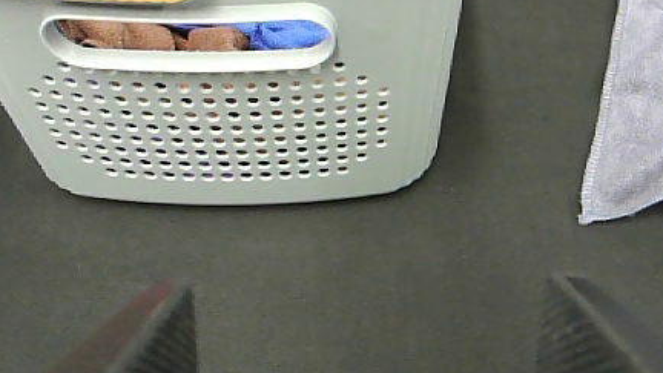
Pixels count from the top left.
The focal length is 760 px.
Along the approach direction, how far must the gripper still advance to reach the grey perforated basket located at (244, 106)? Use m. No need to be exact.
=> About 0.23 m.
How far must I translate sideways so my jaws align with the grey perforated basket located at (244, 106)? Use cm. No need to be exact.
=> Just about 5 cm left.
